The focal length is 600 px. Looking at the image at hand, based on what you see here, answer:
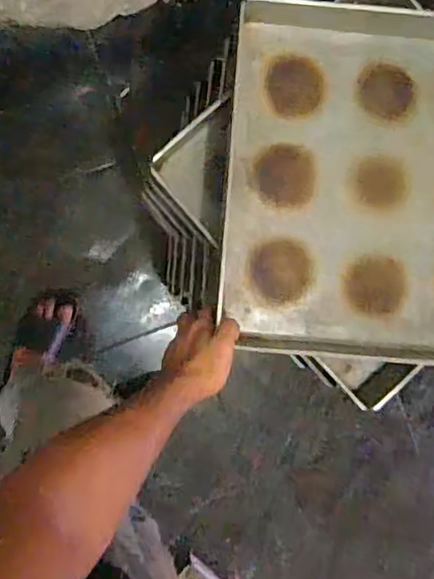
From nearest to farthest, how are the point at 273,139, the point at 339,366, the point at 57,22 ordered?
the point at 273,139
the point at 339,366
the point at 57,22

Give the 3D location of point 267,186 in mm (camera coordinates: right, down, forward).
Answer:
(62, -131, 745)

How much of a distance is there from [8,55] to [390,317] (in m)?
1.048

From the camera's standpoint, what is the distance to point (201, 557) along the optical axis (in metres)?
1.463

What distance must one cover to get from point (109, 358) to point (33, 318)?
19.4 centimetres

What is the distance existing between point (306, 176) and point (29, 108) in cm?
90.7

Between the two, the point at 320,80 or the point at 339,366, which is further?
the point at 339,366

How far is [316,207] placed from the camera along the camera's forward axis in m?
0.760

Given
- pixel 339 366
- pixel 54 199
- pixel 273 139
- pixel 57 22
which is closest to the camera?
pixel 273 139

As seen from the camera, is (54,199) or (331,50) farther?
(54,199)

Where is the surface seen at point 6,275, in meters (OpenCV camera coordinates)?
(-0.511, -0.037, 1.424)

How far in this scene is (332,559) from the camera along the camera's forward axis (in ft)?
4.977

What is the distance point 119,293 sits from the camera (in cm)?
135.7

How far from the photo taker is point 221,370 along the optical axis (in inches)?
25.51

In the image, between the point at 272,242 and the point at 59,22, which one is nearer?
the point at 272,242

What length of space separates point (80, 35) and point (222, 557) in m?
1.248

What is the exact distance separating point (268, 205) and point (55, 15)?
2.834 ft

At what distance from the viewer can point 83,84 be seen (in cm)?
139.6

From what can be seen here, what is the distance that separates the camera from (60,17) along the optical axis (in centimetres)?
128.5

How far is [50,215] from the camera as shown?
1436mm

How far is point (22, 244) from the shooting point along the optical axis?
4.711 ft

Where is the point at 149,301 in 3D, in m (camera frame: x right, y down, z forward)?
(-0.157, 0.021, 1.386)

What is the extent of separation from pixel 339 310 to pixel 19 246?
93.3cm
